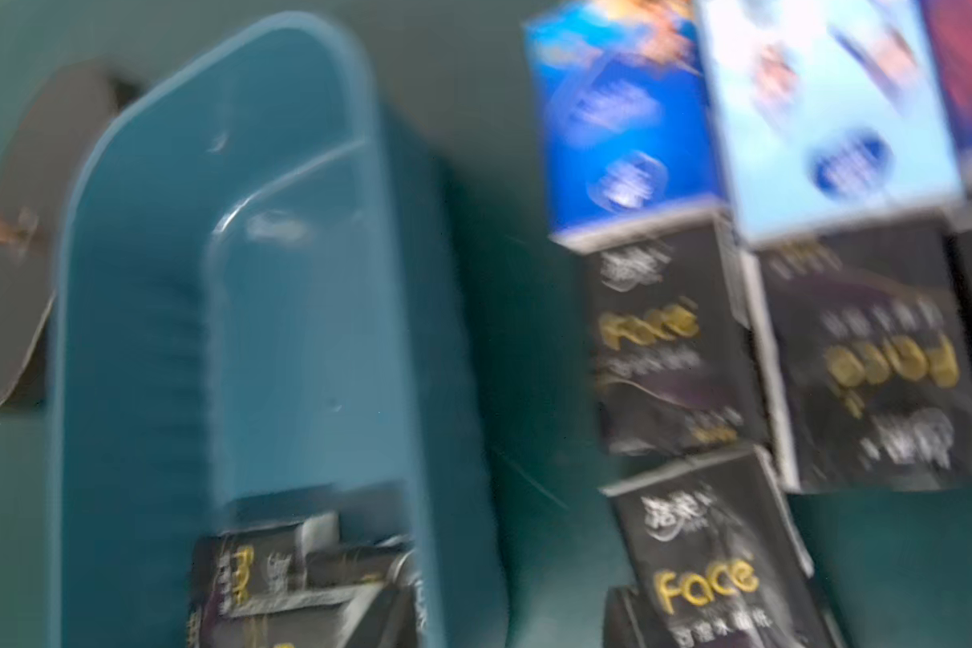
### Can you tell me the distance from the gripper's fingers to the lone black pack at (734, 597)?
Straight-line range from the fingertips to the lone black pack at (734, 597): 8.7 cm.

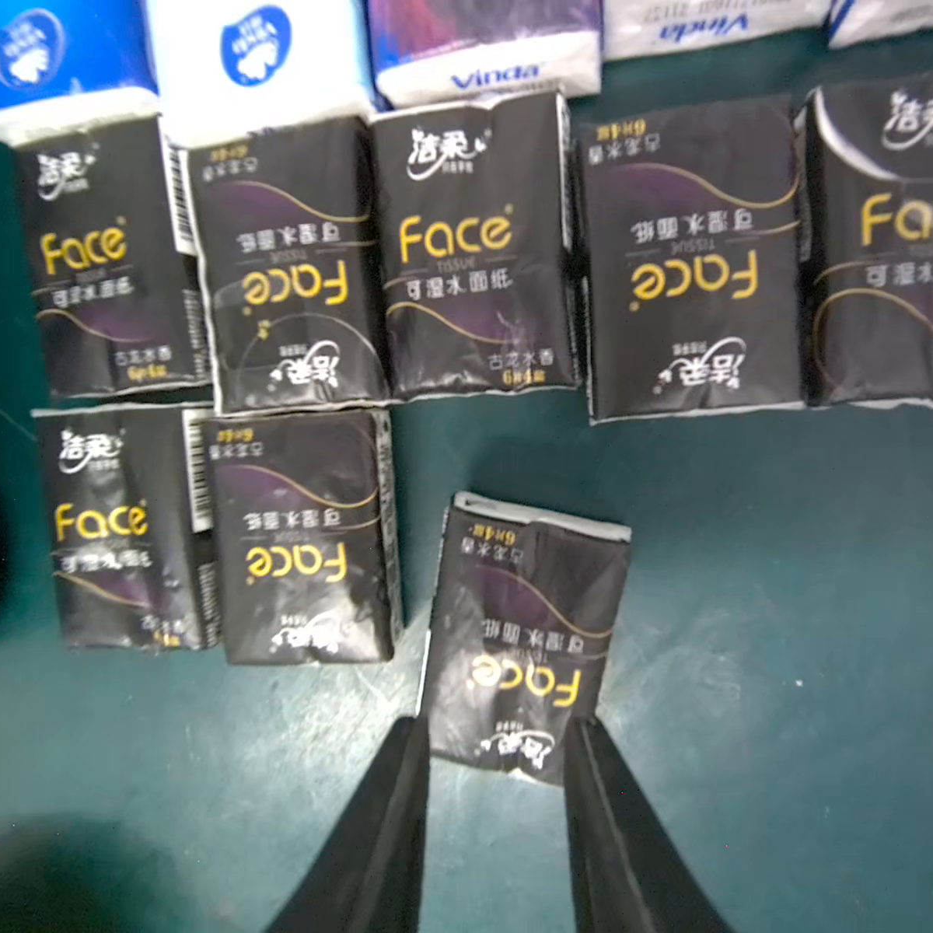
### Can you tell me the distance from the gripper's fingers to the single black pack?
Straight-line range from the fingertips to the single black pack: 3.8 cm.

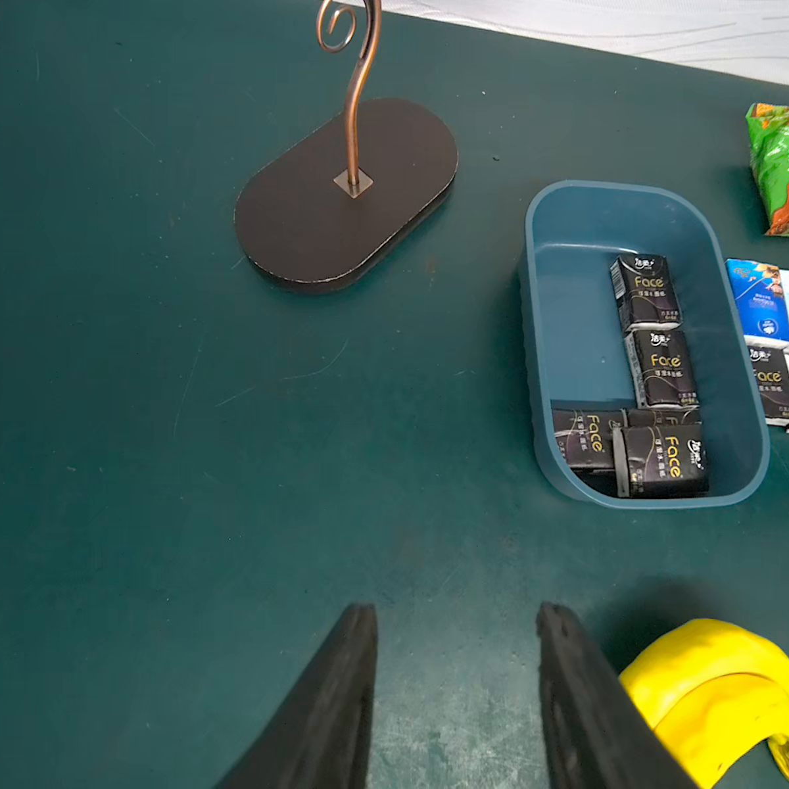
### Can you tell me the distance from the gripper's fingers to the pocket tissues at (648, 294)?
Straight-line range from the fingertips to the pocket tissues at (648, 294): 34.7 cm.

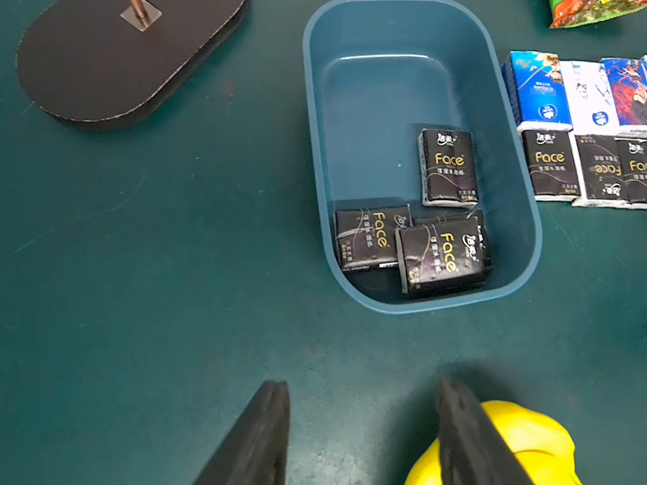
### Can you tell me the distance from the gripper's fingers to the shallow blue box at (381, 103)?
Straight-line range from the fingertips to the shallow blue box at (381, 103): 29.5 cm.

